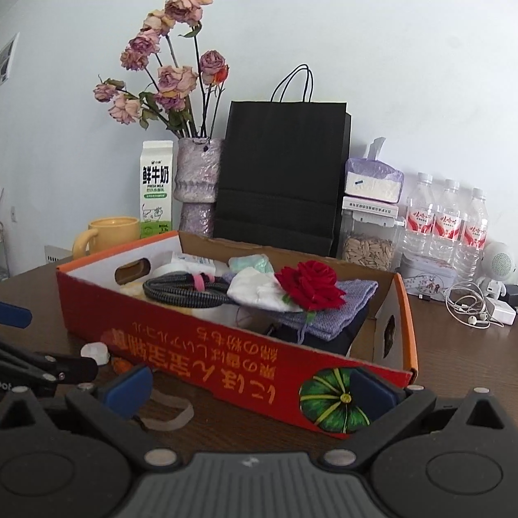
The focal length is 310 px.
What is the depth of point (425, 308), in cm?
44.5
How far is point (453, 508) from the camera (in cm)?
3.4
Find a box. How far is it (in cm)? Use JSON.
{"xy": [252, 371], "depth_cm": 20.2}
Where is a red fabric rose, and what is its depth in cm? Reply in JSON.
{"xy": [309, 284], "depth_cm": 24.0}
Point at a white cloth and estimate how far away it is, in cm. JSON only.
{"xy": [256, 289], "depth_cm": 25.8}
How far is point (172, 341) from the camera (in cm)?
22.1
